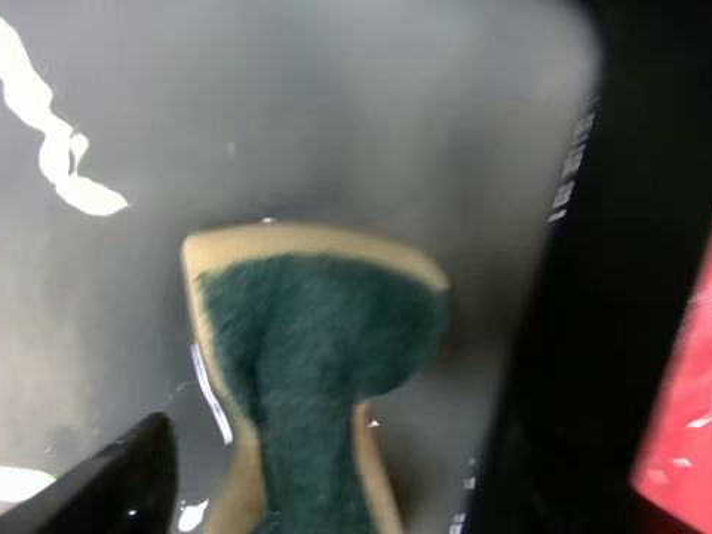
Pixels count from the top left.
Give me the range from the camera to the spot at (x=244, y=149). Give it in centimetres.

11.2 centimetres

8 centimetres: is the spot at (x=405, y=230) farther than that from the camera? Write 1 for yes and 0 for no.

1

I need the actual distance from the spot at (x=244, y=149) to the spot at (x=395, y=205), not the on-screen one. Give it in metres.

0.039 metres

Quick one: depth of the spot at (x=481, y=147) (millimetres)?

121 millimetres

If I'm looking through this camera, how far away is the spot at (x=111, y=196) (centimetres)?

10.8 centimetres

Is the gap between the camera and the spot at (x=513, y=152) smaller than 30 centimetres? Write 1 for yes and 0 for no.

1

